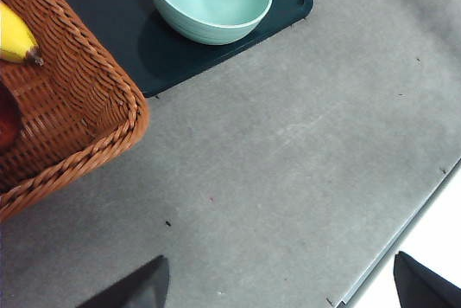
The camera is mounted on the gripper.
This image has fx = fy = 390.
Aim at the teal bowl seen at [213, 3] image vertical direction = Up.
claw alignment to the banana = Left by 19.8 cm, up by 5.8 cm.
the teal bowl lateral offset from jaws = Left by 7.7 cm.
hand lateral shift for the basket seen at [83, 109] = Left by 16.4 cm.
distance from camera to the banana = 29.4 cm.
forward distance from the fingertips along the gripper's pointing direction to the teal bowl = 36.6 cm.
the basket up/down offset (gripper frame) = Up by 0.5 cm.
